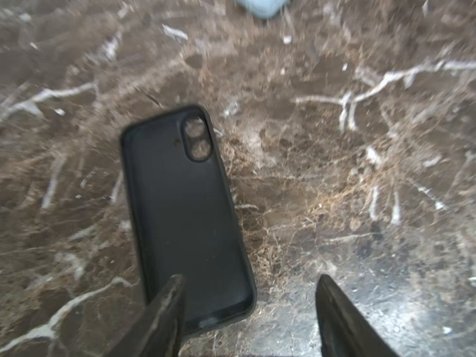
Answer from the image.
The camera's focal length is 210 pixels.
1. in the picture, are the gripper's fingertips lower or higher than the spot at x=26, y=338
Higher
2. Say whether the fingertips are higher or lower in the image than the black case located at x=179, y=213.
Lower
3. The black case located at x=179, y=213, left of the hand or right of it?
left
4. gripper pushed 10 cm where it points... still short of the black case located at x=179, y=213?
No
